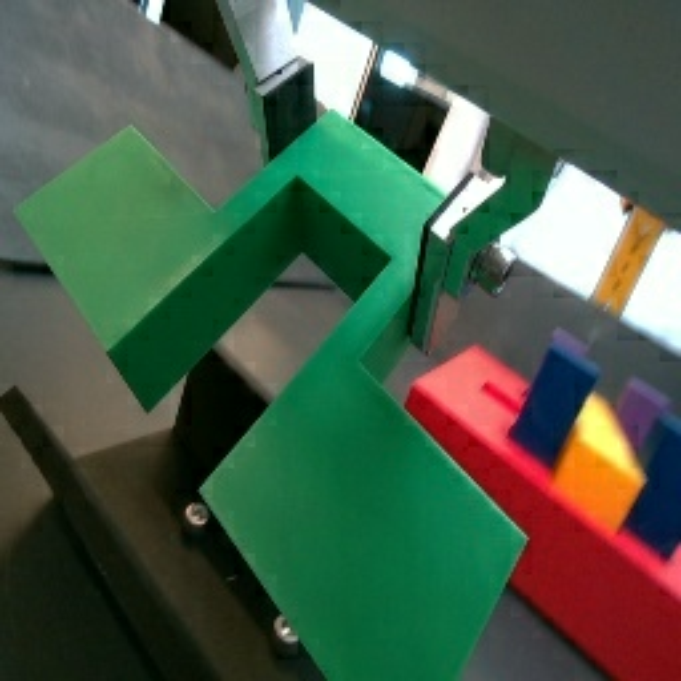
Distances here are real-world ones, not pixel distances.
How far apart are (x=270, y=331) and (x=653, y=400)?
1.104 feet

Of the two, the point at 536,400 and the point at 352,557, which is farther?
the point at 536,400

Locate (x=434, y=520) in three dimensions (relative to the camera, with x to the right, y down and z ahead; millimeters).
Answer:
(33, 44, 135)

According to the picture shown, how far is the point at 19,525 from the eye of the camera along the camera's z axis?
0.476 ft

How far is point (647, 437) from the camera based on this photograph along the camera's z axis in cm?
26.0

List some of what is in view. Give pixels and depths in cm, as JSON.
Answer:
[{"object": "fixture", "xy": [121, 493], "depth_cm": 16.6}]

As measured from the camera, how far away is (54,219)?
19.1 cm

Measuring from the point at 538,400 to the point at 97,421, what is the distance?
0.849 ft

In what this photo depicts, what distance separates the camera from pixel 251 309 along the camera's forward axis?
0.405 m

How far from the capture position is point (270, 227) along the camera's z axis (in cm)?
20.4

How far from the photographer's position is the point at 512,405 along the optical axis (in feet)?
1.207

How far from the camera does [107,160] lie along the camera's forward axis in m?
0.208

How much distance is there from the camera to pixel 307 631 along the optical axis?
12.3 cm

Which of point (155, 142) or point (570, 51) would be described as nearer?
point (570, 51)

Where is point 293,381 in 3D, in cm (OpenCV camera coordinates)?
(-1.5, 1.2, 15.6)

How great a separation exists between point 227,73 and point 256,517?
47.4 centimetres

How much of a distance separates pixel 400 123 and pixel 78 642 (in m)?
2.096

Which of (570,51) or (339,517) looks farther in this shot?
(339,517)
